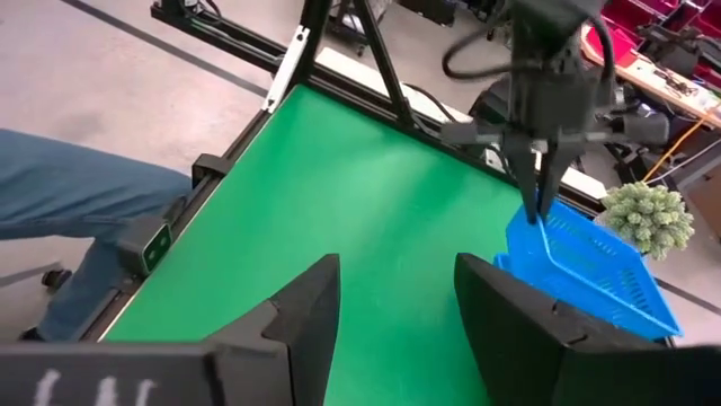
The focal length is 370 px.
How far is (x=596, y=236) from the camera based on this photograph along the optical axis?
423mm

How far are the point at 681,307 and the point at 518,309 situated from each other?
279.8 cm

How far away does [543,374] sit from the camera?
64 mm

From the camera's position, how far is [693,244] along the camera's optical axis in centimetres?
265.6

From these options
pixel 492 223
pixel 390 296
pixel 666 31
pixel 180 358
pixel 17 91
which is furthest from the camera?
pixel 666 31

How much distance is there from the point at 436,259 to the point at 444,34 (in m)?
3.620

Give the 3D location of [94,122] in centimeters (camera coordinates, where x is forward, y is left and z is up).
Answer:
(152.5, 113.1, 35.7)

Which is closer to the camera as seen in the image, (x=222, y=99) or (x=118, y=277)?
(x=118, y=277)

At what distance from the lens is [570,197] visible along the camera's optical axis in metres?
0.757

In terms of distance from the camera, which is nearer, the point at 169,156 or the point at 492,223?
the point at 492,223

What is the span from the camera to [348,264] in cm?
46.3

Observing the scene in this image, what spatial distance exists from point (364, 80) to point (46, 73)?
1.672m

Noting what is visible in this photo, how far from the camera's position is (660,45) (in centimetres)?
253.1

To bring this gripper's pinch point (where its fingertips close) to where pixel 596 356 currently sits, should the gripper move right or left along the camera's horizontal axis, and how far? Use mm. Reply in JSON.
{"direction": "right", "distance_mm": 23}

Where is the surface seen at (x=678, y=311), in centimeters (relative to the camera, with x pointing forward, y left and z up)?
(207.4, -181.6, -60.1)

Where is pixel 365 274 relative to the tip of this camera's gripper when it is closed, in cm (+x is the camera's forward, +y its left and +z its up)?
(35.4, 0.6, -6.7)

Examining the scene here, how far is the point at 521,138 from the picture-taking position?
31.6cm

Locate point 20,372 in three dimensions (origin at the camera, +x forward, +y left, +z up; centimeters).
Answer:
(3.5, 3.3, -1.6)

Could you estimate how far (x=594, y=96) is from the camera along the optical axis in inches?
10.93

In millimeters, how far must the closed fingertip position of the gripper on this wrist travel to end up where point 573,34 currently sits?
270

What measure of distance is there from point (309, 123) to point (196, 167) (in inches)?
8.11

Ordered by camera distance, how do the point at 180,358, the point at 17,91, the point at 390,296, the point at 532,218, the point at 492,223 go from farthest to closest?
the point at 17,91 → the point at 492,223 → the point at 390,296 → the point at 532,218 → the point at 180,358

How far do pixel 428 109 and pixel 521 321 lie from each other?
74.2 cm

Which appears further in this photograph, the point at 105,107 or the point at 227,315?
the point at 105,107

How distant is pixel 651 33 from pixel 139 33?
3.322 m

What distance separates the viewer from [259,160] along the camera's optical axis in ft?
1.703

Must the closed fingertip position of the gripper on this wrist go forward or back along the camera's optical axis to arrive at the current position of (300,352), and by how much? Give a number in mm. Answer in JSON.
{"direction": "back", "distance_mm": 46}
